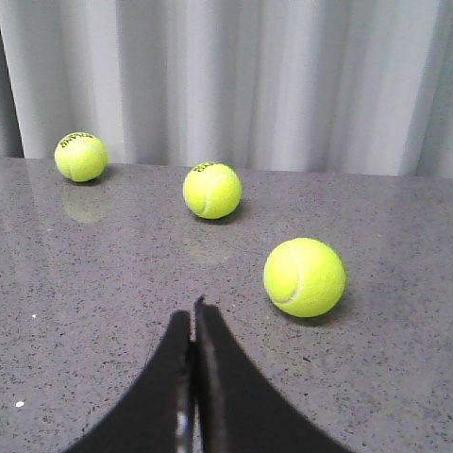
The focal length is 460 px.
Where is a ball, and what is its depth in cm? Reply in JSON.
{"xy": [305, 274], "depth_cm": 36.6}
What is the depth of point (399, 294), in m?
0.42
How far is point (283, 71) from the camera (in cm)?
62.0
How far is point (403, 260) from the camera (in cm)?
46.9
